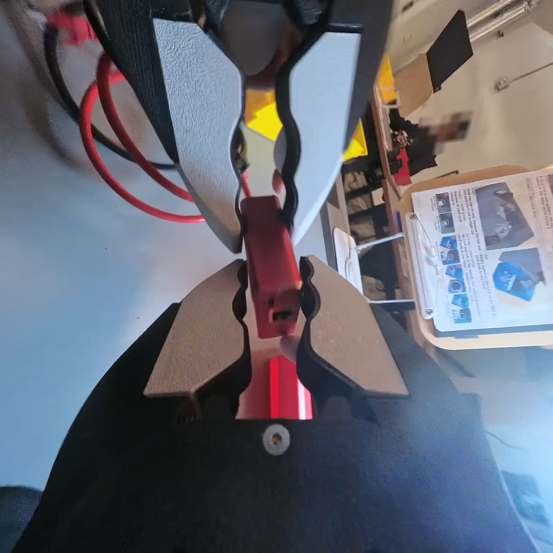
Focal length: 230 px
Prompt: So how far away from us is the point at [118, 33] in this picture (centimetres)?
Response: 7.1 cm

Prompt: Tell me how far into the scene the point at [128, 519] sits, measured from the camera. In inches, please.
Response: 1.6 in

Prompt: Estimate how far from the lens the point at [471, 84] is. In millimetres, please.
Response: 3608 mm

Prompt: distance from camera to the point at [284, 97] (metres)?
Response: 0.091 m

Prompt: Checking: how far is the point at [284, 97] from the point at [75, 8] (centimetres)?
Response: 18.8 cm

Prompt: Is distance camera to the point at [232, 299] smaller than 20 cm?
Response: yes

